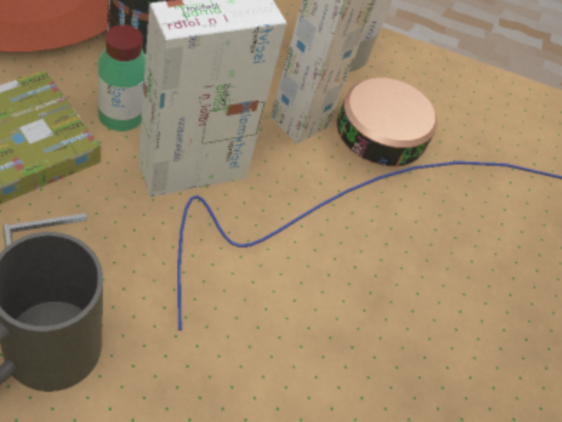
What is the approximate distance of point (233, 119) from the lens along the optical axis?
553 millimetres

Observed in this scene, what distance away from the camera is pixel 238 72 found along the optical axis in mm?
512

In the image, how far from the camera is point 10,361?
18.08 inches

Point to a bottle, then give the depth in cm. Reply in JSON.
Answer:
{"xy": [120, 79], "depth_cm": 57.9}

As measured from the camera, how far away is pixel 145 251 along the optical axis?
0.562 m

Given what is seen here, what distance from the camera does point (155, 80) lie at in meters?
0.505

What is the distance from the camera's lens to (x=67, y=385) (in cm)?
48.1

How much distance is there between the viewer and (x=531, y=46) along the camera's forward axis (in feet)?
6.062
